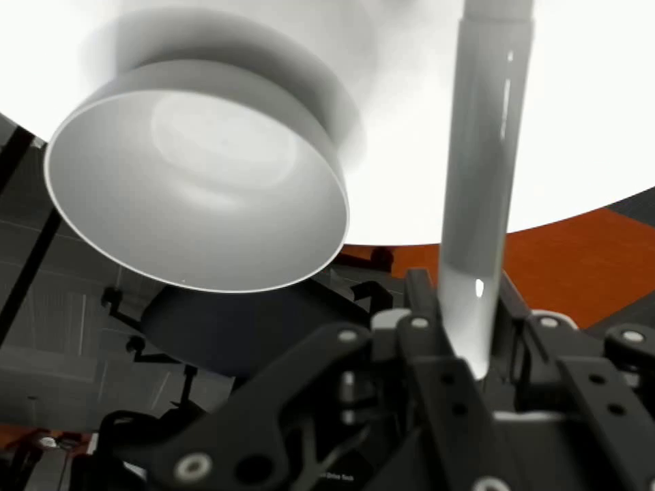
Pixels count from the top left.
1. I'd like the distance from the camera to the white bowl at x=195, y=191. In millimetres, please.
around 376 mm
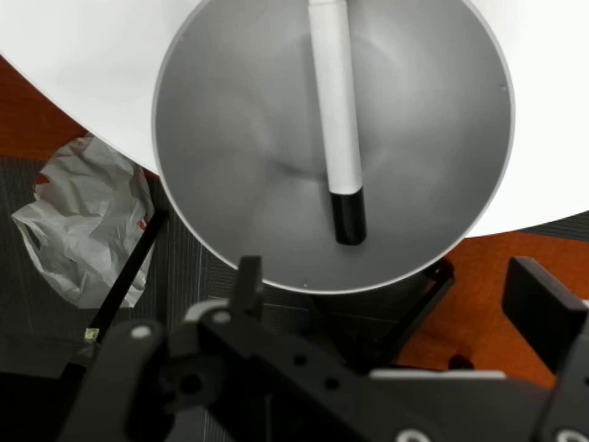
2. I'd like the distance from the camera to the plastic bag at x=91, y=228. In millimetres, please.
around 927 mm
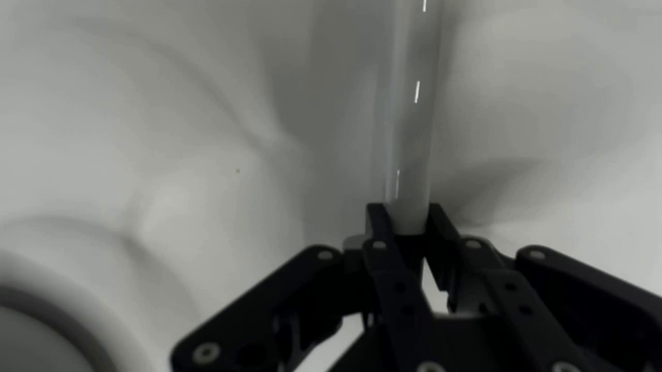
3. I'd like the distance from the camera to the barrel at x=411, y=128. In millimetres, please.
around 149 mm
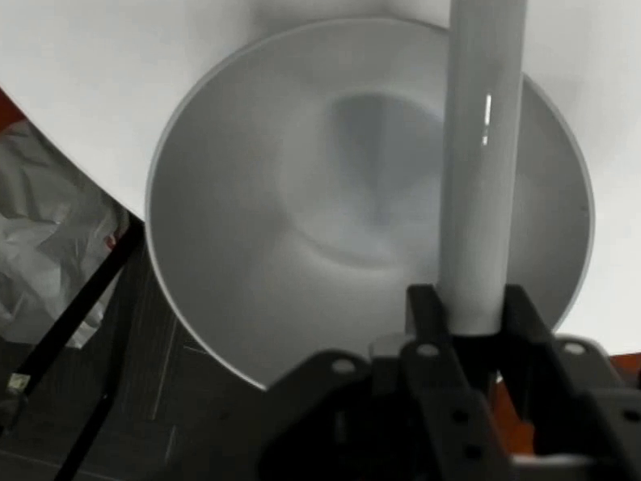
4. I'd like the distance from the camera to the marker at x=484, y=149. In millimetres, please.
around 145 mm
